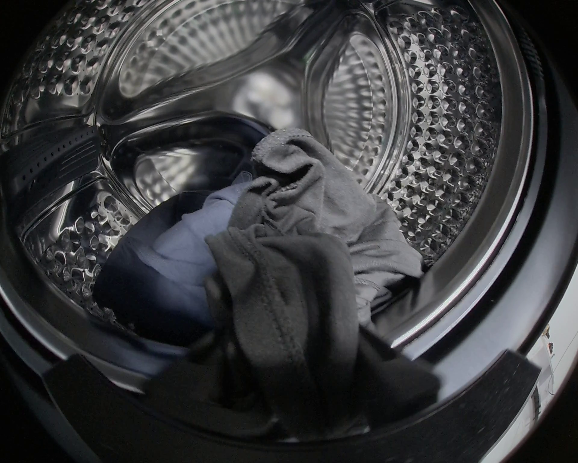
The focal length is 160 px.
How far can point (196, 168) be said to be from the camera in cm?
19.0

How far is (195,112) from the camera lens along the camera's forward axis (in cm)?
14.2

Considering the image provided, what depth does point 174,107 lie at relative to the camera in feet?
0.44

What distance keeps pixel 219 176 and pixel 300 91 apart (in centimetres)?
15.4

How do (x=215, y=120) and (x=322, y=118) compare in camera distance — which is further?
(x=322, y=118)

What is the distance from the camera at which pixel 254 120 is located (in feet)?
0.51

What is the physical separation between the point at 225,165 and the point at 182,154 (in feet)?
0.20

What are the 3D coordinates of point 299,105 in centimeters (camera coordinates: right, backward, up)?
(1.3, -15.7, 15.0)

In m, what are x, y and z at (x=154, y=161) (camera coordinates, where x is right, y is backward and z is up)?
(-0.193, -0.169, 0.099)

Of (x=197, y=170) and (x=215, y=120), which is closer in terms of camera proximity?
(x=215, y=120)

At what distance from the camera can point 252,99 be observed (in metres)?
0.15

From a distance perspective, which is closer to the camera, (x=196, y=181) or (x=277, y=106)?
(x=277, y=106)

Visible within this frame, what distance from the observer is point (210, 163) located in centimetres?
19.0

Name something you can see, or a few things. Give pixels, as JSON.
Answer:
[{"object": "washing machine drum", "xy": [445, 120]}]

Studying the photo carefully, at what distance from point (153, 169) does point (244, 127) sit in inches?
5.91

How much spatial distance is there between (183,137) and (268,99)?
0.12 metres

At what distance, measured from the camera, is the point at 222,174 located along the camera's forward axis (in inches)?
8.13

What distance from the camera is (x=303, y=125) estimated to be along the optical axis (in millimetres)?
173
